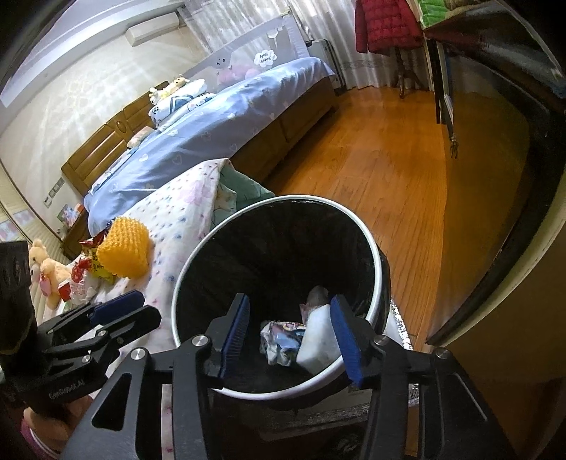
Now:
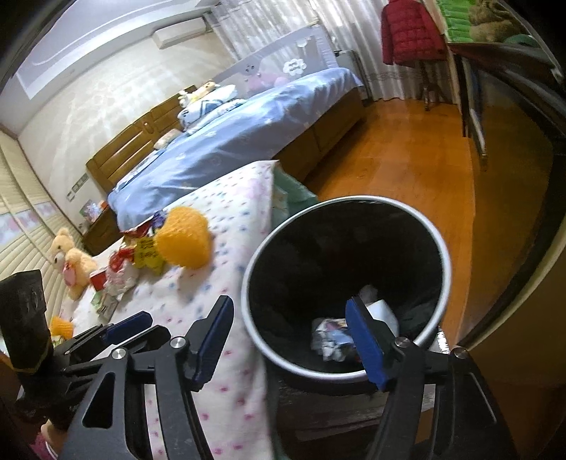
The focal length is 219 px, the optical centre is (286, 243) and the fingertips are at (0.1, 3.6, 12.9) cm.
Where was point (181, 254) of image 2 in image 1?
[120, 266]
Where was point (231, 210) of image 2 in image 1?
[171, 216]
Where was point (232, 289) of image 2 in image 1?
[161, 301]
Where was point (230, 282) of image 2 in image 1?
[160, 293]
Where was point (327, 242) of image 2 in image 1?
[265, 244]
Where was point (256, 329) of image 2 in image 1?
[182, 340]
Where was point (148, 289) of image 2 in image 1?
[103, 298]
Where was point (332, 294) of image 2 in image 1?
[286, 295]
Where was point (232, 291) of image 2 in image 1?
[161, 302]
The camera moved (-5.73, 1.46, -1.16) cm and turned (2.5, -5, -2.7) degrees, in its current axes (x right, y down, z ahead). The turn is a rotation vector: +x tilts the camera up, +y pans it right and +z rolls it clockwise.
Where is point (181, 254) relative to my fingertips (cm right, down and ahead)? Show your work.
Match in image 1: (120, 266)
Lens distortion: too large to triangulate
Depth by eye: about 22.8 cm
Right of the camera: about -12.0 cm
Down from the camera: about 1.3 cm
Offset = (right, down, depth) - fingertips = (-12.0, 1.3, 22.8) - (0.1, 3.6, 12.9) = (-12.1, -2.3, 9.9) cm
Between the fingers? no
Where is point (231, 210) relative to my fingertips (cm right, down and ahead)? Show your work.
Match in image 1: (171, 216)
Lens distortion: too large to triangulate
Depth by eye: about 30.8 cm
Right of the camera: about -8.1 cm
Down from the camera: about -4.8 cm
Offset = (right, down, depth) - fingertips = (-8.1, -4.8, 30.8) - (0.1, 3.6, 12.9) = (-8.2, -8.4, 17.9) cm
Between the fingers? no
